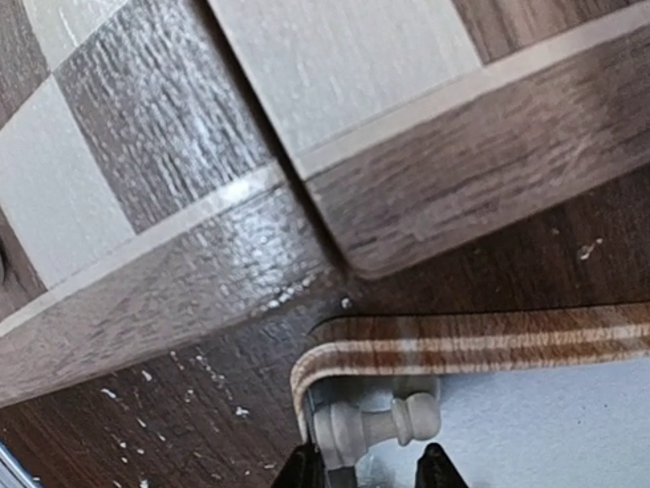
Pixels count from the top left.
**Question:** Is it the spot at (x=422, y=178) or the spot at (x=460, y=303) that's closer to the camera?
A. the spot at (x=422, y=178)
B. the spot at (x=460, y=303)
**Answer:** A.

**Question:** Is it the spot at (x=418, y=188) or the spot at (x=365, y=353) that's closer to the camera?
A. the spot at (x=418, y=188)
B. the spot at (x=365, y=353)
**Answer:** A.

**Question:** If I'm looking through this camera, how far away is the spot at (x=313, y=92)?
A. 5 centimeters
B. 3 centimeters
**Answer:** A.

